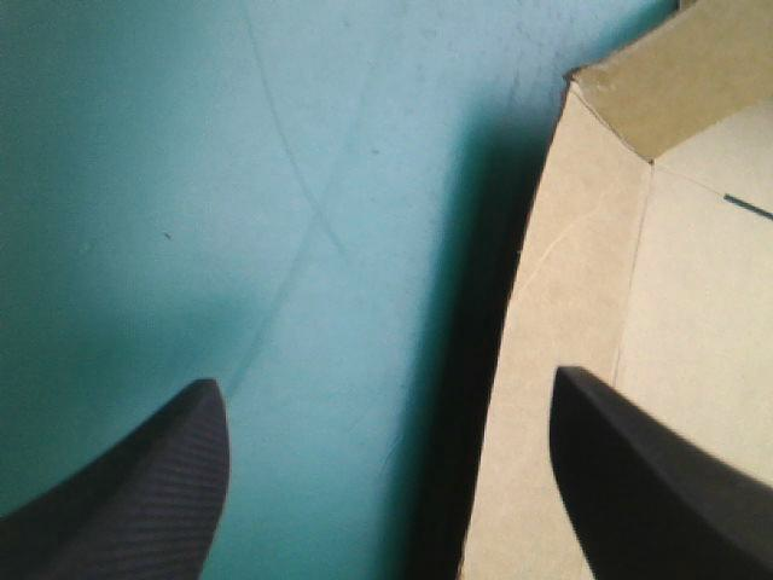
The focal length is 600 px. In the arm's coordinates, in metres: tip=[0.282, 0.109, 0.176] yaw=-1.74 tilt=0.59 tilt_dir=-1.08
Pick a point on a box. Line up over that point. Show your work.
Box: at (643, 289)
Spot straight below the gripper: (246, 346)
Offset right in the image ≈ 0.206 m
Offset up in the image ≈ 0.009 m
Image right, in the arm's axes = (cos(yaw), sin(yaw)) = (cos(-1.74), sin(-1.74)) = (-0.168, -0.986)
Image up, in the arm's axes = (-sin(yaw), cos(yaw)) = (0.986, -0.168)
Move = offset right · image right + offset up · image up = 0.206 · (-0.168, -0.986) + 0.009 · (0.986, -0.168) = (-0.026, -0.205) m
New position = tip + move = (0.282, 0.109) + (-0.026, -0.205) = (0.256, -0.096) m
Distance to move = √((-0.026)² + (-0.205)²) = 0.207 m
Lined up to begin with (within 0.02 m)? 0.207 ≥ 0.02, so no
